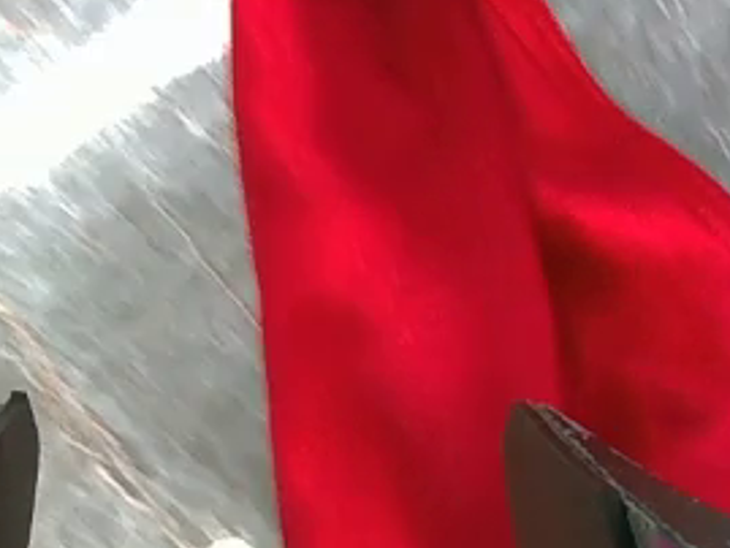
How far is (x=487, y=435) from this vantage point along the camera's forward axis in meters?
0.193

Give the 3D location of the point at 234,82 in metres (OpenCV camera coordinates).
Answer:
(-0.025, -0.036, 0.199)

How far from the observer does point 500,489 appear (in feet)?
0.635

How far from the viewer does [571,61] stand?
207 millimetres

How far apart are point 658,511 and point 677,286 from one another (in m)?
0.109

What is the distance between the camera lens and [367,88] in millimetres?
196

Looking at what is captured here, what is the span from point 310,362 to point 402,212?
0.032 m

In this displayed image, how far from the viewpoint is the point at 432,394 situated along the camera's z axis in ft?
0.631

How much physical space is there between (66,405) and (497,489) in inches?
3.38

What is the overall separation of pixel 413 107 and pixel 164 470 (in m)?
0.086

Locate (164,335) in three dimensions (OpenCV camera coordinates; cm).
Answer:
(-4.0, 1.2, 20.8)

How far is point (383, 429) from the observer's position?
7.61 inches

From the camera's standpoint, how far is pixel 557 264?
206 millimetres

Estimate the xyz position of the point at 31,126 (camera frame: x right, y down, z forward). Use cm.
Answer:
(-6.6, -2.9, 20.7)

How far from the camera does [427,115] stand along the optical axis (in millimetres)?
198

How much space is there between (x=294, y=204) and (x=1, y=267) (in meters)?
0.062

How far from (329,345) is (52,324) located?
0.057m

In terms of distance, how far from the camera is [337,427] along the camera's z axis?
195 millimetres
